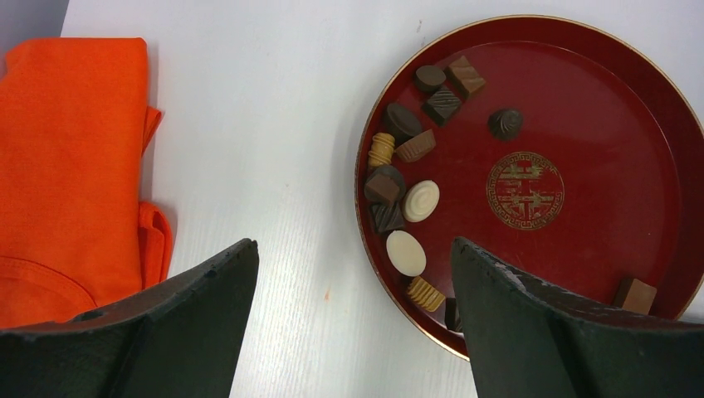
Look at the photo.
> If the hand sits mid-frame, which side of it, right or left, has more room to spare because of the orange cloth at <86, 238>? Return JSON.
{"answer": "right"}
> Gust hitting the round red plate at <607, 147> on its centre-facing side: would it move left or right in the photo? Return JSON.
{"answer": "right"}
